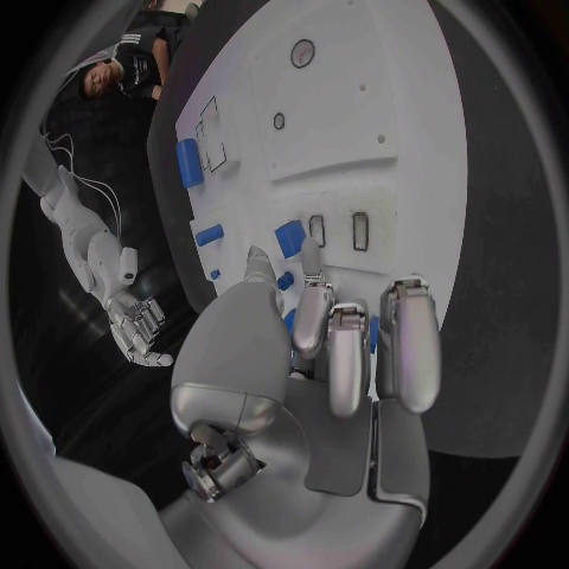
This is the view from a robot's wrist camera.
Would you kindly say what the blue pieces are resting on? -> The blue pieces are on a white work surface.
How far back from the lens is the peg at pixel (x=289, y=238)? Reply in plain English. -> From the lens, the peg at pixel (x=289, y=238) is about 12.5 centimetres away.
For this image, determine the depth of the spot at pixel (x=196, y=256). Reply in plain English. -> By my estimate, the spot at pixel (x=196, y=256) is 33.0 centimetres from the camera.
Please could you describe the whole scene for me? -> A metallic robotic hand reaches over a white surface that holds several blue pieces and pale panels with dark-outlined shapes. Another robotic arm and hand are visible on the left against a dark background. A person in a dark top can be seen near the upper left.
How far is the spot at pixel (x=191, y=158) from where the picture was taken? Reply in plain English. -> Looking through the camera, the spot at pixel (x=191, y=158) is about 18.8 centimetres away.
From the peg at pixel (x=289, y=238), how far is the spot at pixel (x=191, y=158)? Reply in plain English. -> Straight-line distance, the peg at pixel (x=289, y=238) to the spot at pixel (x=191, y=158): 19.8 centimetres.
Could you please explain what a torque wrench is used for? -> A torque wrench is used to tighten a bolt or nut to a specific torque.
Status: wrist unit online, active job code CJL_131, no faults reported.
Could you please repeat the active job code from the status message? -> The active job code is CJL_131.
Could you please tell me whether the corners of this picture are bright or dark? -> The corners are dark, with the view framed by a rounded lens edge.
